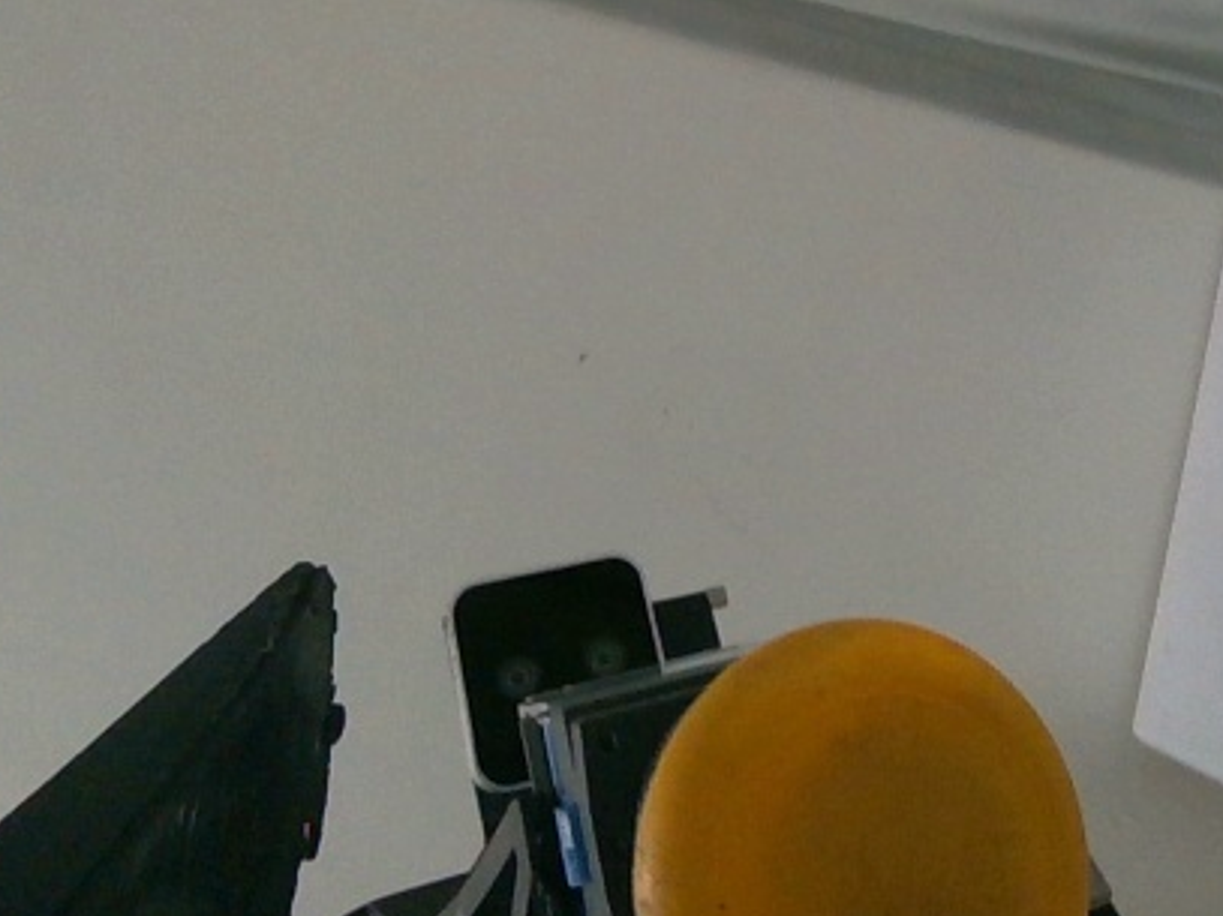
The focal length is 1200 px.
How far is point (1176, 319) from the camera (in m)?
0.819
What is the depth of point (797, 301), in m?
0.811
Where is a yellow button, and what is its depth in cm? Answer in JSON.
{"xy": [860, 833], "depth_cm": 8.3}
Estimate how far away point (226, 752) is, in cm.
7.9
